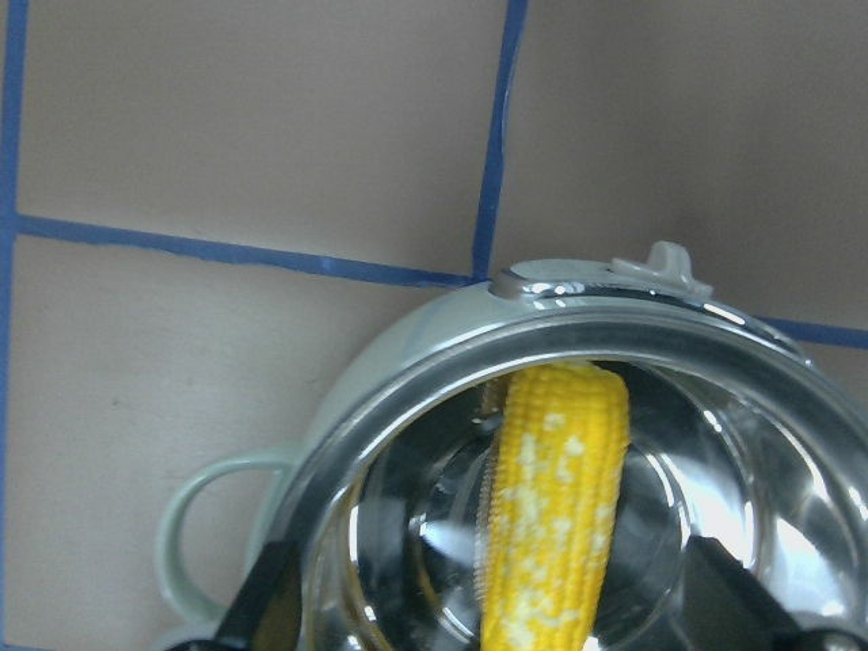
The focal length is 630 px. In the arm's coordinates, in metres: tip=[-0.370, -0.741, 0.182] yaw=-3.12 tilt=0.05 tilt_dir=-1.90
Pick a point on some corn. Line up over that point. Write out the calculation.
Corn: pixel (562, 440)
Going straight down, the gripper lands at: (461, 432)
Offset right in the picture ≈ 0.037 m
Offset up in the picture ≈ 0.008 m
Picture right, in the arm's axes = (cos(yaw), sin(yaw)) = (cos(-3.12), sin(-3.12)) = (-1.000, -0.022)
Picture up, in the arm's axes = (-sin(yaw), cos(yaw)) = (0.022, -1.000)
Move = offset right × picture right + offset up × picture up = 0.037 × (-1.000, -0.022) + 0.008 × (0.022, -1.000) = (-0.037, -0.009) m
Target = tip + move = (-0.370, -0.741) + (-0.037, -0.009) = (-0.407, -0.750) m
Distance to move = √((-0.037)² + (-0.009)²) = 0.038 m
Lined up before moving (within 0.02 m)? 0.038 ≥ 0.02, so no
